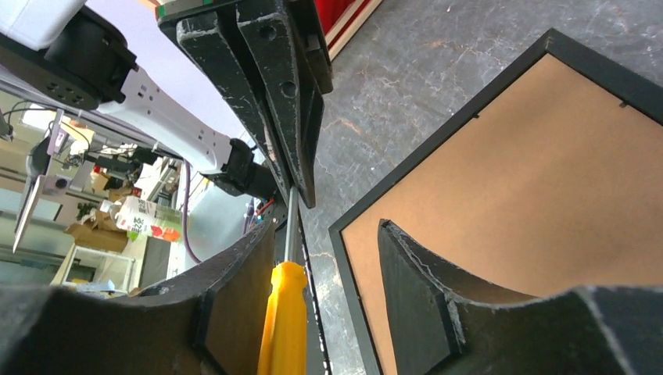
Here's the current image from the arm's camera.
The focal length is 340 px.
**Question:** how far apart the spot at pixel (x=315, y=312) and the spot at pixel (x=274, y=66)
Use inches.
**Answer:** Around 15.0 inches

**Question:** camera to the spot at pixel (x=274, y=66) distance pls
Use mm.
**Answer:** Around 168 millimetres

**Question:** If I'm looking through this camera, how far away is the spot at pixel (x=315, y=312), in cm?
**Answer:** Around 46.9 centimetres

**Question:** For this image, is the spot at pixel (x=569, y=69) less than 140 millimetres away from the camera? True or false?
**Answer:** False

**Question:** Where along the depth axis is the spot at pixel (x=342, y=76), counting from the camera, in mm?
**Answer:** Around 647 millimetres

